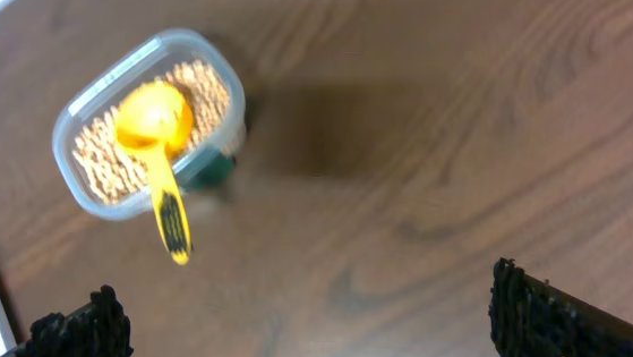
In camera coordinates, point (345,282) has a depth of 30.2 cm.
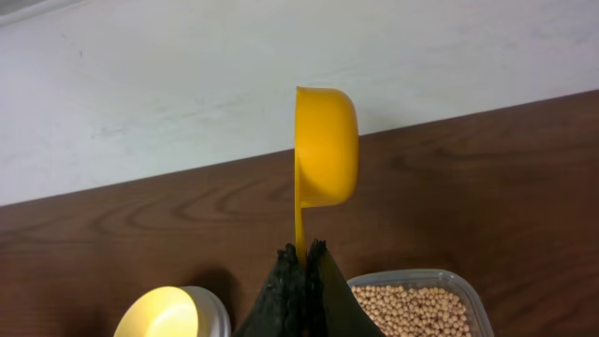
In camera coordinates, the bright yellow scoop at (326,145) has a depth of 11.4 cm.
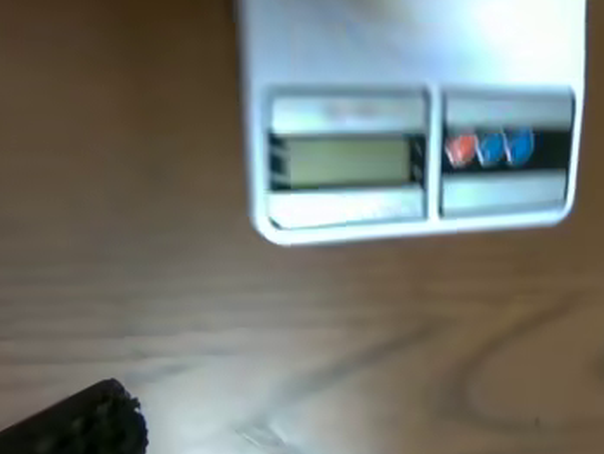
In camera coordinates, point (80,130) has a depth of 23.3 cm.
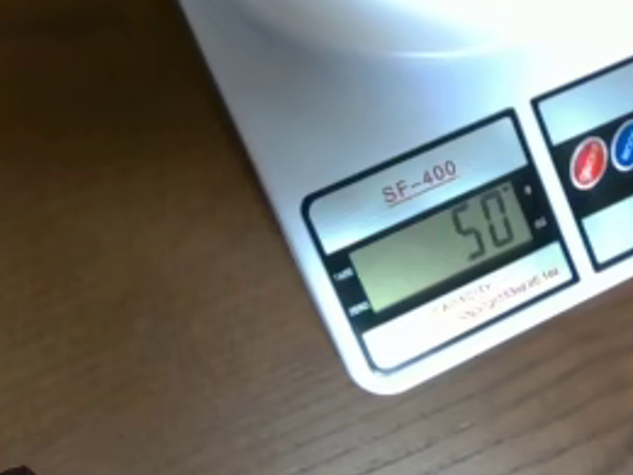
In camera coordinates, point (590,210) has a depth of 22.9 cm.
